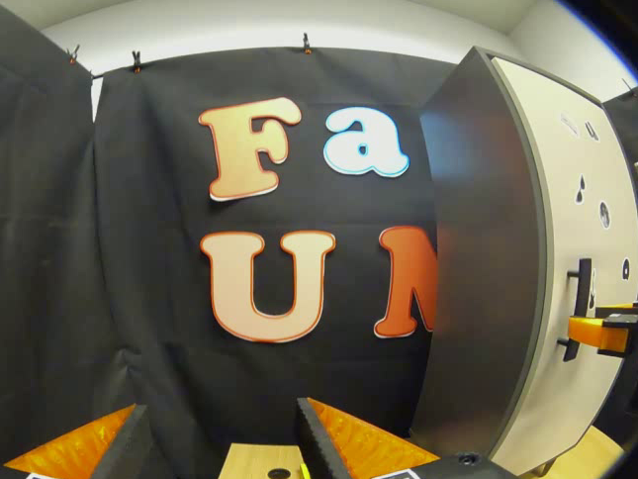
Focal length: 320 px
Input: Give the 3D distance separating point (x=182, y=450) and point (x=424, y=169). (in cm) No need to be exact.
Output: 122
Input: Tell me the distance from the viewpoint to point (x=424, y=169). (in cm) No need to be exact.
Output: 83
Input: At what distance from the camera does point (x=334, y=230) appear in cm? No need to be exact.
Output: 81
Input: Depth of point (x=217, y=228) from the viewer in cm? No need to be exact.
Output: 79
